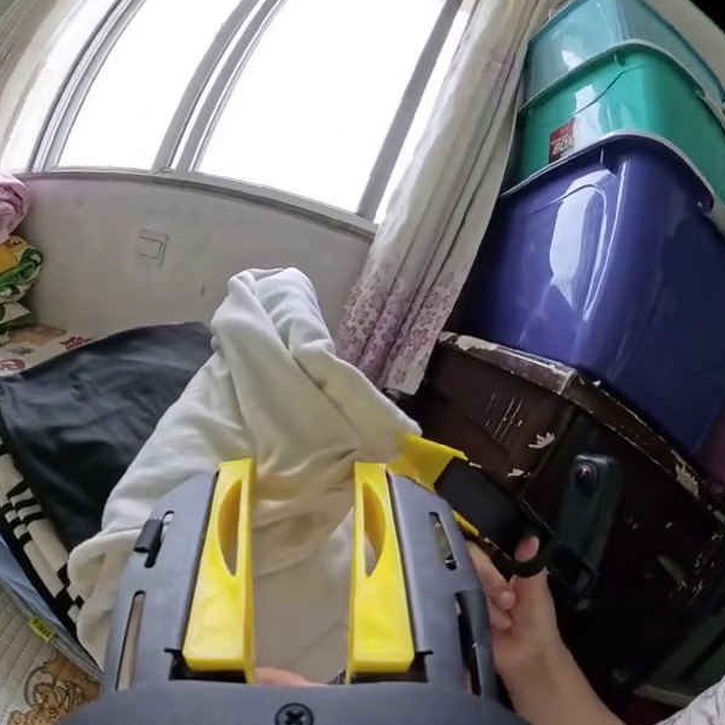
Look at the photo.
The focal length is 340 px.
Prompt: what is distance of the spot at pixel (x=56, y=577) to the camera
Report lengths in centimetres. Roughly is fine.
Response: Somewhere near 18cm.

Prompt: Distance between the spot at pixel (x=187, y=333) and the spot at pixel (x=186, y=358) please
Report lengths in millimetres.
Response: Estimated: 81mm.

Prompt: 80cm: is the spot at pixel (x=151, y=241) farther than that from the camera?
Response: yes

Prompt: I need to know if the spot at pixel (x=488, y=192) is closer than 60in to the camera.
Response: yes

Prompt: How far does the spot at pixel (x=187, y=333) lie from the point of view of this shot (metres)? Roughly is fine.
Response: It's about 0.53m away.

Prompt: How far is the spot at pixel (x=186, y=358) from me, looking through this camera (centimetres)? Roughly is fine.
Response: Somewhere near 47cm.

